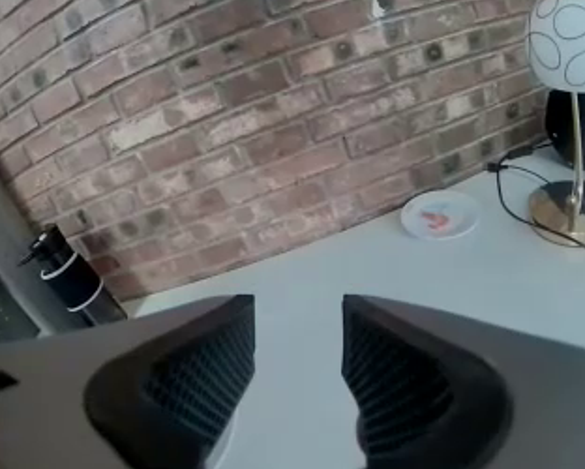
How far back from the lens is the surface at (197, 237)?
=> It's about 58.0 cm away.
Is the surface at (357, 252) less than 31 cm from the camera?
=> No.
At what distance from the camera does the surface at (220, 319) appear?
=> Somewhere near 9.5 cm.
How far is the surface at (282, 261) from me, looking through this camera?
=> I'd say 59.8 cm.
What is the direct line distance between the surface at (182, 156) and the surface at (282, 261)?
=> Close to 28.6 cm.
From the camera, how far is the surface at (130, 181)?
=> About 49.9 cm from the camera.
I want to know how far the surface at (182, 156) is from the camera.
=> Estimated at 48.4 cm.
